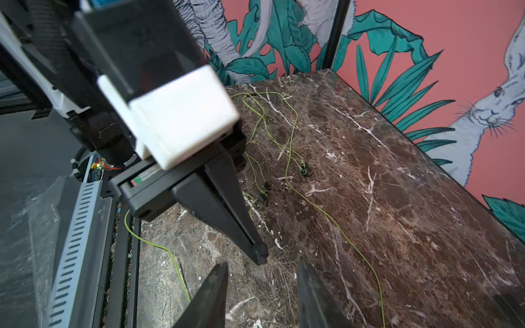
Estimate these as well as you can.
lateral correction for the plug located at (305, 170): Right.
the plug located at (305, 170) ahead of fingertips along the gripper's pointing direction: 33.4 cm.
